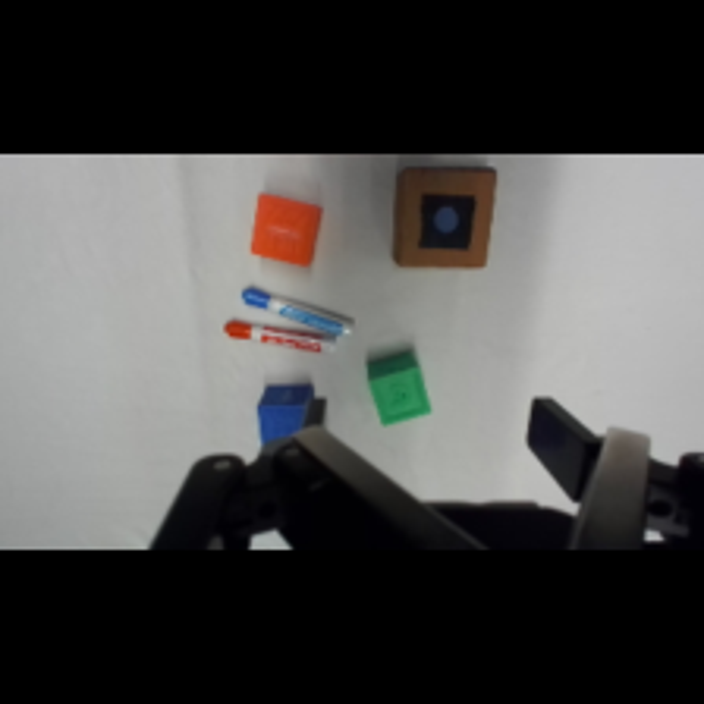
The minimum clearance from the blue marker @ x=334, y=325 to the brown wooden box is 83 mm.
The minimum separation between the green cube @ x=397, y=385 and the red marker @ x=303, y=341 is 43 mm.
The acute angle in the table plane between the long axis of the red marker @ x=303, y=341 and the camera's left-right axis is 9 deg.
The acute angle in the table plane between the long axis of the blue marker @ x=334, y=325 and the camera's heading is 68 deg.
